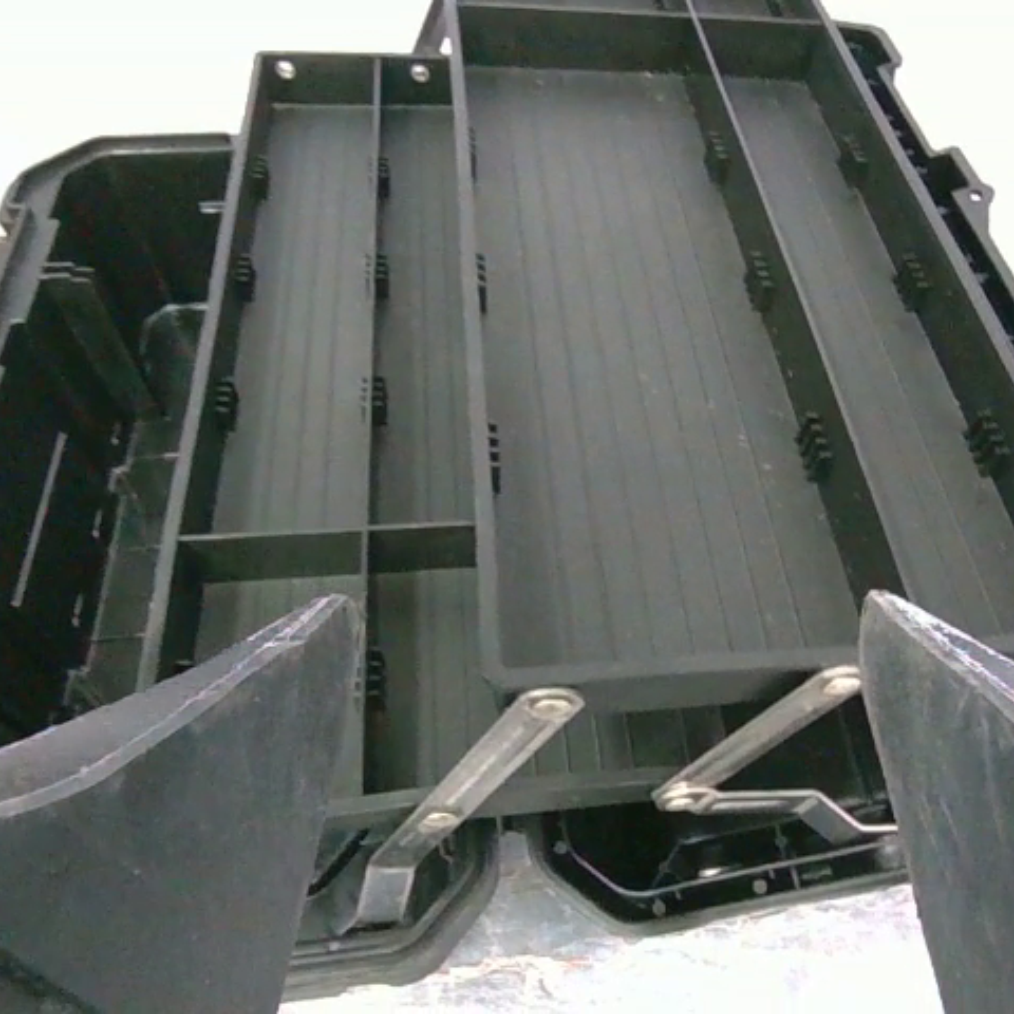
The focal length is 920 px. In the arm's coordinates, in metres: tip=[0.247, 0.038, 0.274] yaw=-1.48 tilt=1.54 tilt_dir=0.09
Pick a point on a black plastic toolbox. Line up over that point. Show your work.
Black plastic toolbox: at (554, 353)
Spot straight below the gripper: (586, 883)
Offset right in the picture ≈ -0.014 m
Offset up in the picture ≈ 0.126 m
Picture right, in the arm's axes = (cos(yaw), sin(yaw)) = (cos(-1.48), sin(-1.48)) = (0.091, -0.996)
Picture up, in the arm's axes = (-sin(yaw), cos(yaw)) = (0.996, 0.091)
Move = offset right · picture right + offset up · picture up = -0.014 · (0.091, -0.996) + 0.126 · (0.996, 0.091) = (0.124, 0.025) m
New position = tip + move = (0.247, 0.038) + (0.124, 0.025) = (0.371, 0.063) m
Length of the move = √(0.124² + 0.025²) = 0.126 m
Lined up already (within 0.02 m)? 0.126 ≥ 0.02, so no
